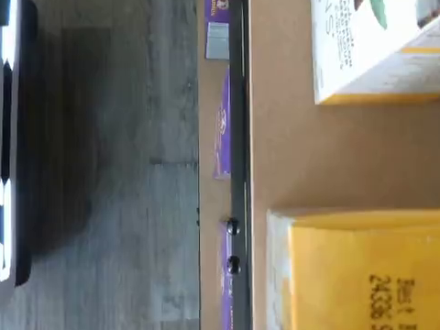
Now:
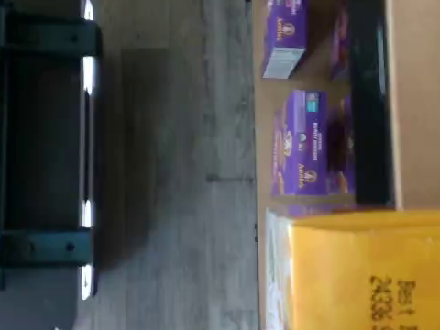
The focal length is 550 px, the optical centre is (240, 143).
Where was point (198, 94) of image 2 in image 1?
[142, 76]
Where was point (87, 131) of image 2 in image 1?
[7, 106]
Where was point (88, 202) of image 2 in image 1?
[8, 180]
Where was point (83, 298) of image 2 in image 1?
[1, 280]
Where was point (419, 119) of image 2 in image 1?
[275, 63]
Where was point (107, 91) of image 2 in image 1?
[46, 69]
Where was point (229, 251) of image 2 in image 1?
[172, 236]
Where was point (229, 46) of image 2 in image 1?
[175, 26]
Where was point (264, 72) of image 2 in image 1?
[206, 52]
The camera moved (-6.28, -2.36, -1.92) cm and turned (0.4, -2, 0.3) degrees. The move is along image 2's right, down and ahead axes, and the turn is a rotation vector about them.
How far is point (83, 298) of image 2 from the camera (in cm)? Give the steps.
Match in image 1: (1, 280)
Lens distortion: small
Corrected for the turn = (1, 280) rotated by (-0.4, 2, -0.3) degrees = (24, 283)
Disparity in x = 24 - 83 = -59 px
Pixels from centre = 24 - 240 = -216 px
Depth = (focal length * move right - pixels from centre * move ahead) / disparity = (550 * (-6.28) - (-216) * (-1.92)) / (-59) = (-3454 - 414.72) / (-59) = -3868.72 / (-59) = 65.6 cm
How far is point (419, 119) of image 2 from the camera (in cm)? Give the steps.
Match in image 1: (275, 63)
Lens distortion: small
Corrected for the turn = (275, 63) rotated by (-0.4, 2, -0.3) degrees = (294, 66)
Disparity in x = 294 - 419 = -125 px
Pixels from centre = 294 - 240 = 54 px
Depth = (focal length * move right - pixels from centre * move ahead) / disparity = (550 * (-6.28) - 54 * (-1.92)) / (-125) = (-3454 - (-103.68)) / (-125) = -3350.32 / (-125) = 26.8 cm
